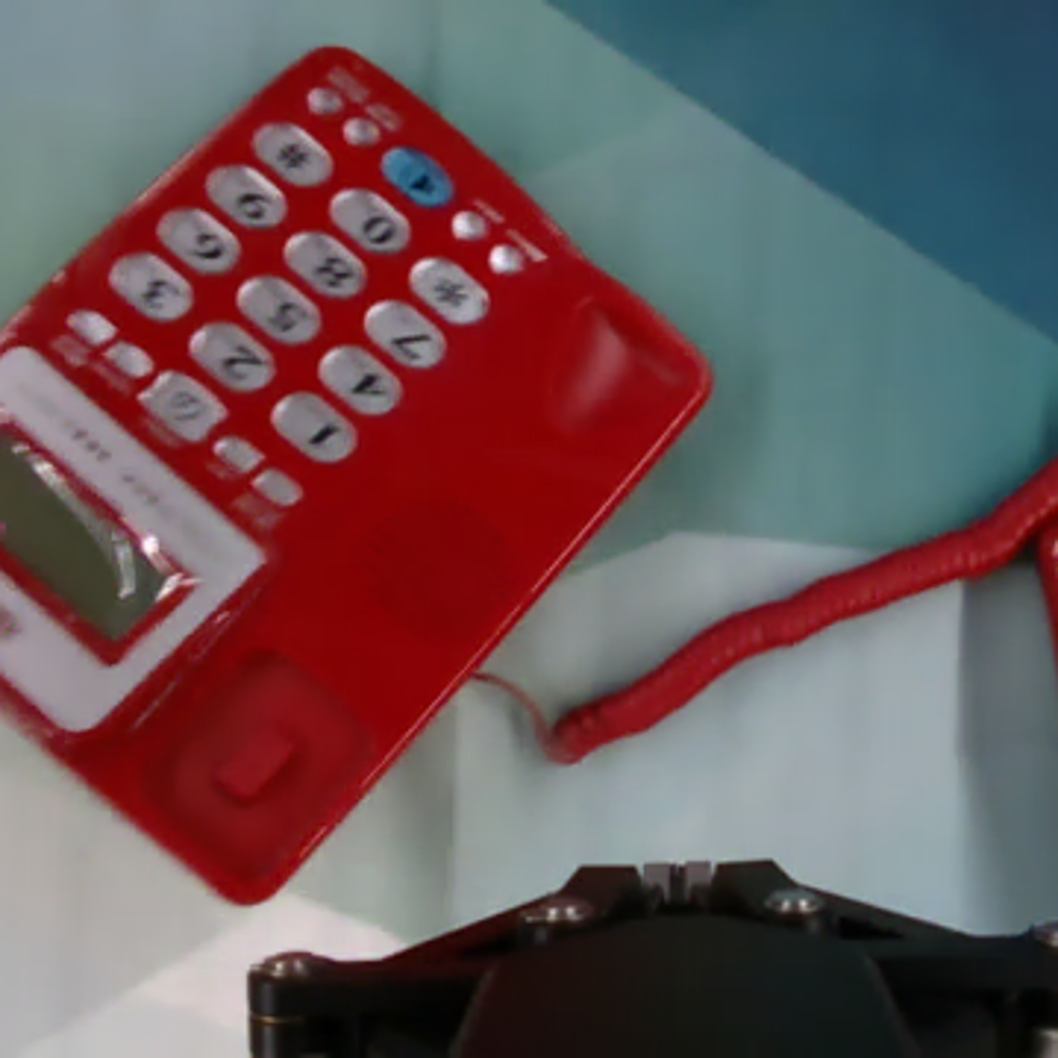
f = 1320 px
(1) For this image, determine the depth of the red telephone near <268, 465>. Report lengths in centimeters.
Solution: 37.0 centimeters
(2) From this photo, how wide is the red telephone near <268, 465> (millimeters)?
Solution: 202 millimeters
